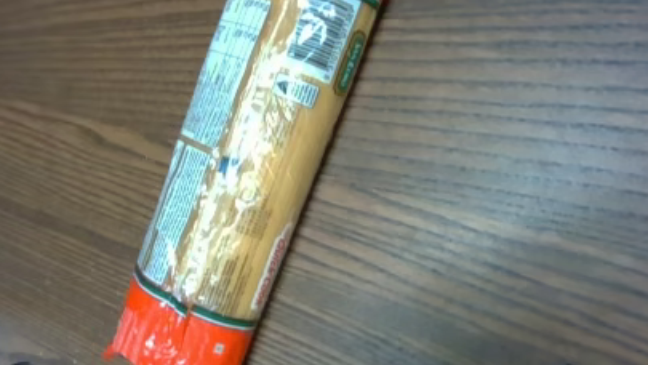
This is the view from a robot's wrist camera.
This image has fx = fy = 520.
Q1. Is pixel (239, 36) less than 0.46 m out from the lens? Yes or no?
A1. Yes

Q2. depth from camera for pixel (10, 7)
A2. 0.394 m or so.

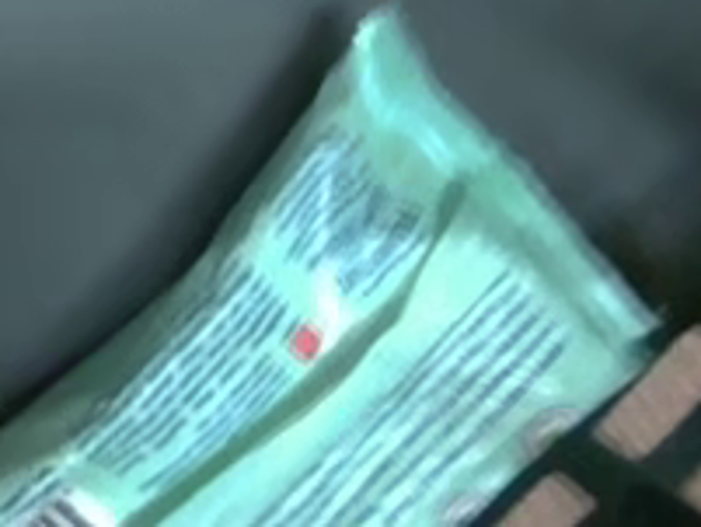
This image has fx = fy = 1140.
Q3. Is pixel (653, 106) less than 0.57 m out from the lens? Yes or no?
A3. Yes

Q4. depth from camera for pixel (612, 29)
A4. 0.230 m or so.

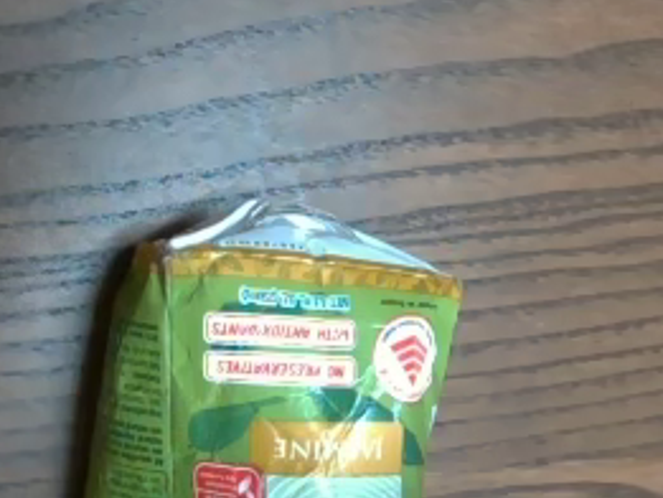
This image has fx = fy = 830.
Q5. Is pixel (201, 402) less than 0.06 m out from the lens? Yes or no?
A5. No

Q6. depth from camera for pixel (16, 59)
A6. 0.161 m or so.

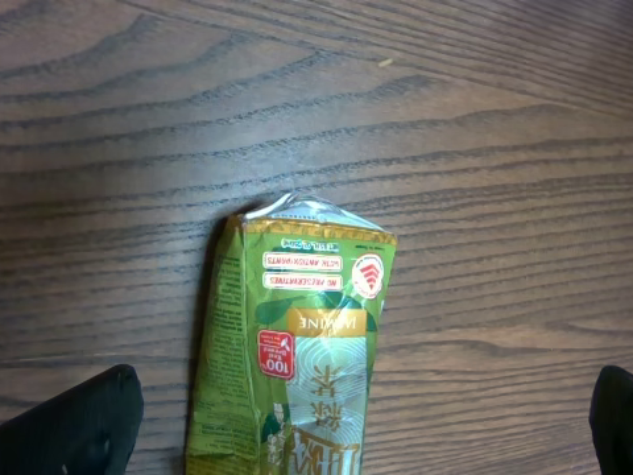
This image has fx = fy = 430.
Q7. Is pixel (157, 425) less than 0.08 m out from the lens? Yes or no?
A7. No

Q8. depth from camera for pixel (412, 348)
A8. 0.199 m or so.

